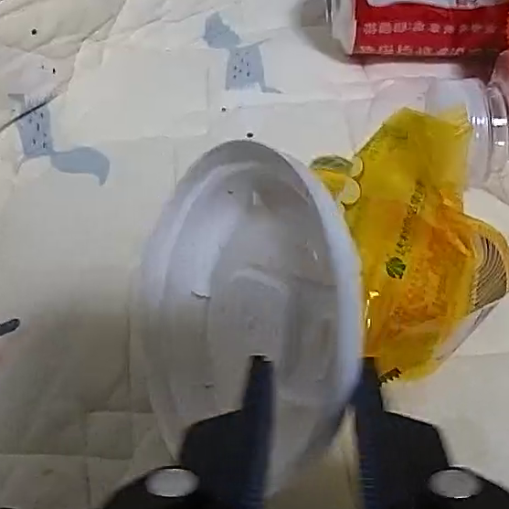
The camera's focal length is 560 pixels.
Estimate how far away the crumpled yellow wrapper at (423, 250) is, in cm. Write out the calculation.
Real span ≈ 7.2 cm
Opposite edges: (387, 119), (451, 349)
Apparent span = √((451 - 387)² + (349 - 119)²) = 239 px
Depth = focal length × real span / apparent span = 560 × 7.2 / 239 = 16.9 cm
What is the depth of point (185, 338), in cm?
14.7
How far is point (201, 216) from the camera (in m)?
0.147
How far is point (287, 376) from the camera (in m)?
0.122
